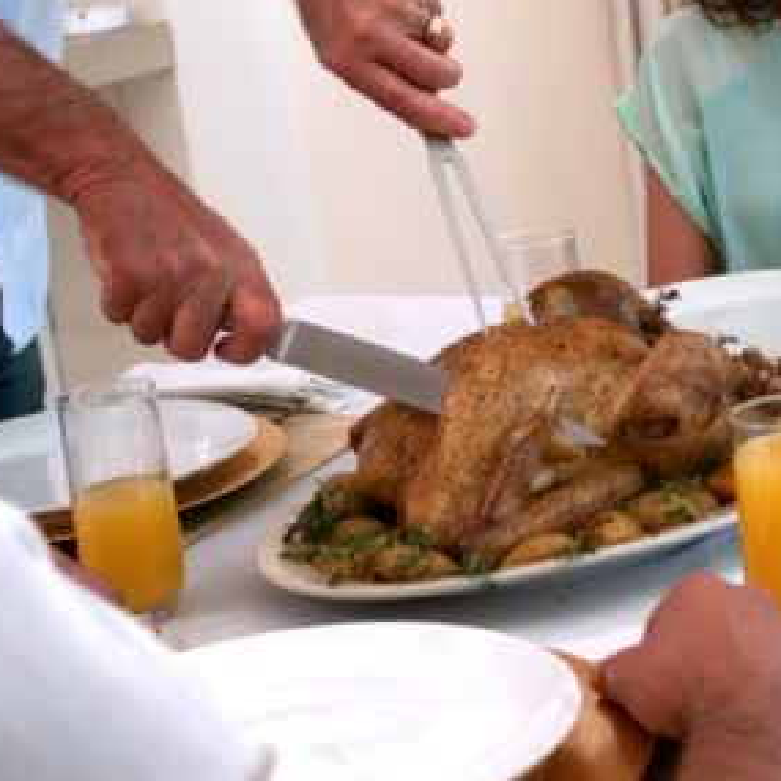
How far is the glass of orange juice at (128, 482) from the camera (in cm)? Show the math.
Endpoints: (112, 382), (141, 614)
Actual span ≈ 16.2 cm
Apparent span = √((141 − 112)² + (614 − 382)²) = 234 px
Focal length ≈ 1890 px
Depth = focal length × actual span / apparent span = 1890 × 16.2 / 234 = 130.8 cm
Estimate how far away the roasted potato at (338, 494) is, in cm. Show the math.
Endpoints: (314, 497), (366, 497)
Actual span ≈ 3.7 cm
Apparent span = 366 − 314 = 52 px
Depth = focal length × actual span / apparent span = 1890 × 3.7 / 52 = 134.5 cm
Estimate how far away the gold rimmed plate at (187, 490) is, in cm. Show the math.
Endpoints: (53, 544), (288, 435)
Actual span ≈ 21.3 cm
Apparent span = √((288 − 53)² + (544 − 435)²) = 259 px
Depth = focal length × actual span / apparent span = 1890 × 21.3 / 259 = 155.4 cm
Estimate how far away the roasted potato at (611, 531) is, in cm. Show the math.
Endpoints: (585, 541), (641, 524)
Actual span ≈ 3.8 cm
Apparent span = √((641 − 585)² + (541 − 524)²) = 59 px
Depth = focal length × actual span / apparent span = 1890 × 3.8 / 59 = 121.7 cm
